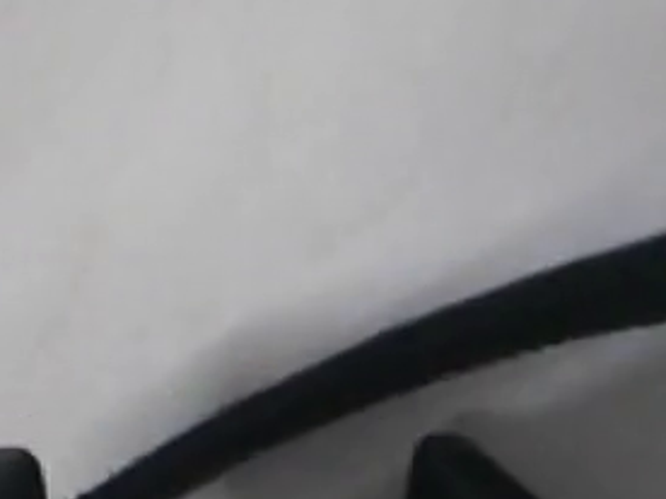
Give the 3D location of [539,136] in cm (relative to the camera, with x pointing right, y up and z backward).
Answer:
(2.0, 1.1, -12.2)

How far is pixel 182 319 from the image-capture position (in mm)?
138

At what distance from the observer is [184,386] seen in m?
0.14

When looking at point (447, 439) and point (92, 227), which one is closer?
point (447, 439)

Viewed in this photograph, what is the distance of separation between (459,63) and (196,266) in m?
0.04

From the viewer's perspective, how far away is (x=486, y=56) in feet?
0.40

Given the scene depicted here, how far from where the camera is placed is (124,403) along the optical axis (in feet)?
0.46

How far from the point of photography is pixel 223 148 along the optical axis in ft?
0.44

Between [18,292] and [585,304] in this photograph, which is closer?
[585,304]

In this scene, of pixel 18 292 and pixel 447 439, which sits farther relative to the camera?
pixel 18 292

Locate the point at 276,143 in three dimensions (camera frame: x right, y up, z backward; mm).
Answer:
(-6, 12, -131)

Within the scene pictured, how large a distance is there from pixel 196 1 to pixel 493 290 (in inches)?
1.79

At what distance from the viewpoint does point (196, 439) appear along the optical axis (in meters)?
0.14

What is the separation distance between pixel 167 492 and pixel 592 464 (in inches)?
1.92

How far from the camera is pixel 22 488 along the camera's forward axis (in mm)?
103

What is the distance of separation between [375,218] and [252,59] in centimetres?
2.2

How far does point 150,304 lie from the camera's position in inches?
5.45

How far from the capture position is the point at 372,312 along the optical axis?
5.10 inches

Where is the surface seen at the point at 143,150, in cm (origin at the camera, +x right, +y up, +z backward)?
(-2.2, 1.2, -13.6)

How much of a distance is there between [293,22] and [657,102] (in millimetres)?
38
